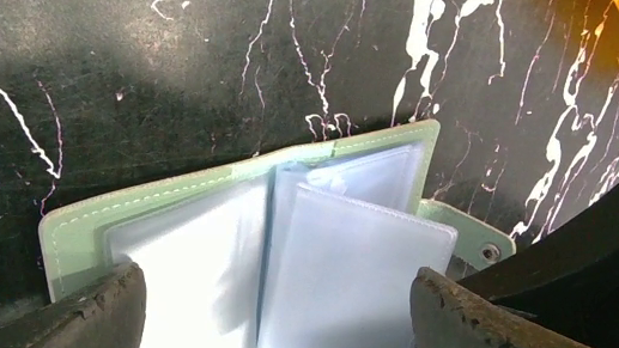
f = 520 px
To grab the grey-green folding wallet, do I steer left or right? Left
How much does the wrist need to advance for the fingertips to be even with the grey-green folding wallet? Around 25 millimeters
